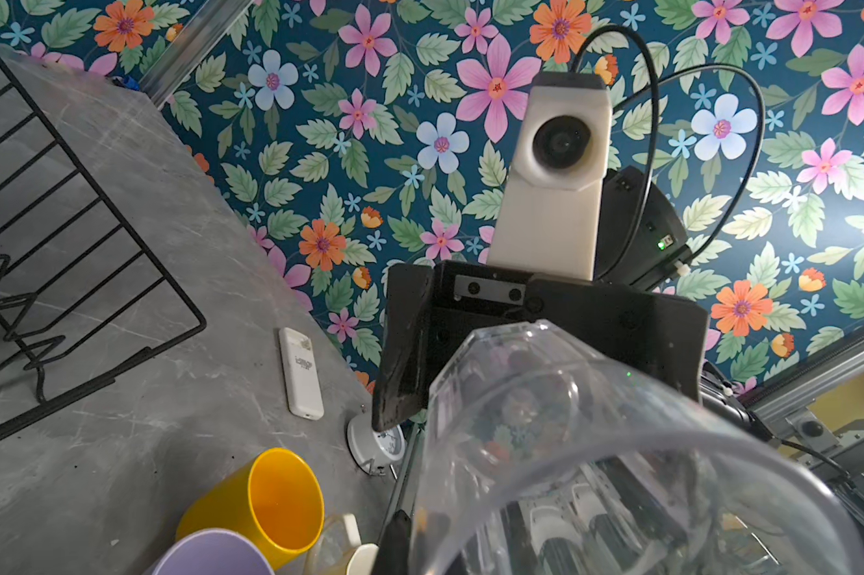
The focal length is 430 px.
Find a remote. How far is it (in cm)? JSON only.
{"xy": [301, 373], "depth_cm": 60.7}
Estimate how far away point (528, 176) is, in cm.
17.9
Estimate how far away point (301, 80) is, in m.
0.730
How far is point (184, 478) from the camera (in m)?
0.399
